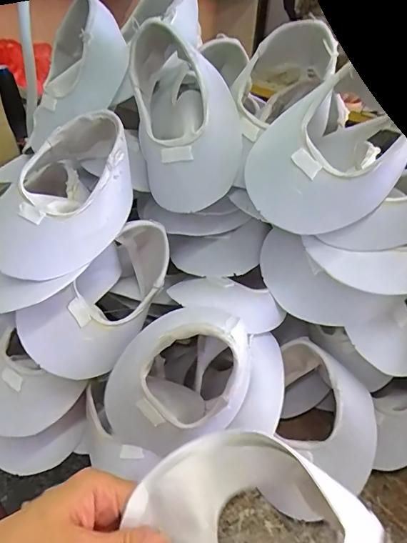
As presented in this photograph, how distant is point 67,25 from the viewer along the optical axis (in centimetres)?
44.6

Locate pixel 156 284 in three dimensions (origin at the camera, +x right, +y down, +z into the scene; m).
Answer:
(-0.043, 0.012, 0.387)

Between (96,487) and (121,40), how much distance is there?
41.5 centimetres

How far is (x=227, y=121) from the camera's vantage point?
1.212 ft

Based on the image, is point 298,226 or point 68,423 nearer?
point 298,226

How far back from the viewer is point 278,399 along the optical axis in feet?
1.173

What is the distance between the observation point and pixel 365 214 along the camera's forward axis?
1.094 feet

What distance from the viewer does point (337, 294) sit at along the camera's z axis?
1.244ft

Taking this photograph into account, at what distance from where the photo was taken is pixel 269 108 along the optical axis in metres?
0.404

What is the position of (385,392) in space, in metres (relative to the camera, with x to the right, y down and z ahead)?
(0.183, 0.122, 0.422)

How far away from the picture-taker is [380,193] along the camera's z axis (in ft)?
1.077

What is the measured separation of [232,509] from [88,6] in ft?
1.620

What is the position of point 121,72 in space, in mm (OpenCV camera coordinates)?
(-84, -203, 428)

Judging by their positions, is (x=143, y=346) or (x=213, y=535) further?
(x=143, y=346)

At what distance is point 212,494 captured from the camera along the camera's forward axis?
10.30 inches

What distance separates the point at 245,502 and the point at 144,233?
0.877ft

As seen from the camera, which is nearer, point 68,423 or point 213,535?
point 213,535

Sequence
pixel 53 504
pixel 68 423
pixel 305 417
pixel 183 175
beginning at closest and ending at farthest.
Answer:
pixel 53 504 → pixel 183 175 → pixel 68 423 → pixel 305 417

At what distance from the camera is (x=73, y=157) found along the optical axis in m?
0.401

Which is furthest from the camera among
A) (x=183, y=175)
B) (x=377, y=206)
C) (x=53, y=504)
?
(x=183, y=175)

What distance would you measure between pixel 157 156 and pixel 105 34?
0.465 feet

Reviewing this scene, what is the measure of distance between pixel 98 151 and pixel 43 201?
81mm

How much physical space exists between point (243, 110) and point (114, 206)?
0.146 meters
